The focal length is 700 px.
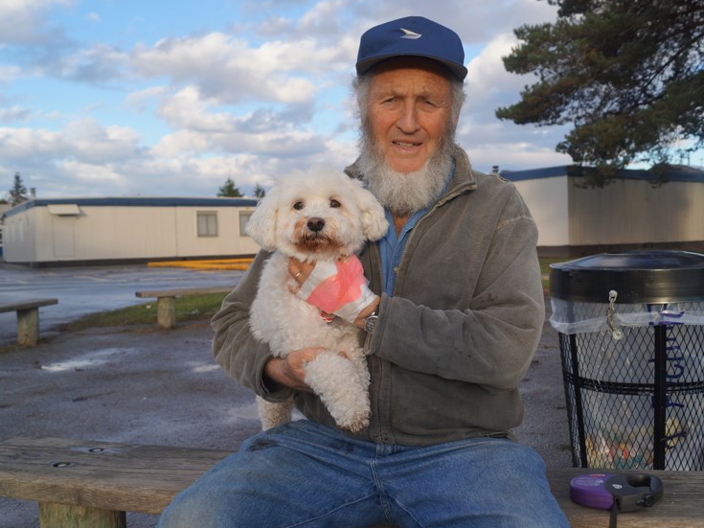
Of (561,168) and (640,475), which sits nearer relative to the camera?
(640,475)

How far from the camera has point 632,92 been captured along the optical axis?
20614mm

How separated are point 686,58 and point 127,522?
20.9 meters

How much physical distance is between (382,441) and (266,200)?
1.06 meters

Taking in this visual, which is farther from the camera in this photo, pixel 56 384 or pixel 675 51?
pixel 675 51

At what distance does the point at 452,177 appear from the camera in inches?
105

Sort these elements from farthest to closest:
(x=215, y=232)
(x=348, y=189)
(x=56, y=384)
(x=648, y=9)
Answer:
(x=215, y=232)
(x=648, y=9)
(x=56, y=384)
(x=348, y=189)

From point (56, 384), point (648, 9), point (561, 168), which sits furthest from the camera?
point (561, 168)

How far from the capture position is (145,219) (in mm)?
36886

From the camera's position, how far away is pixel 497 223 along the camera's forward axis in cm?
245

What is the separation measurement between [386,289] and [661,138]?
1885cm

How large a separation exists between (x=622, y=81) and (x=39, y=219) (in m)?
27.5

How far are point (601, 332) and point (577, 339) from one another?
4.5 inches

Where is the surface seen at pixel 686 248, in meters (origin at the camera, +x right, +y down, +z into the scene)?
(14.78, -0.68, 30.62)

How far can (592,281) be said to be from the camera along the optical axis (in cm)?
298

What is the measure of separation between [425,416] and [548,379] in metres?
4.66

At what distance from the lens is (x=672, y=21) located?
19.3 metres

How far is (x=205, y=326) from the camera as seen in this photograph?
10866mm

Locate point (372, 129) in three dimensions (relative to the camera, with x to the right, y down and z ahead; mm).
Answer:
(81, -534, 2809)

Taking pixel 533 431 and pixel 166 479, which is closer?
pixel 166 479

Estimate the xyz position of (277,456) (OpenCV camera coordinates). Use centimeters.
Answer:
(-24, 62, 225)

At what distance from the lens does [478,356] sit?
2.15m

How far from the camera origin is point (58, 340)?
1000 cm
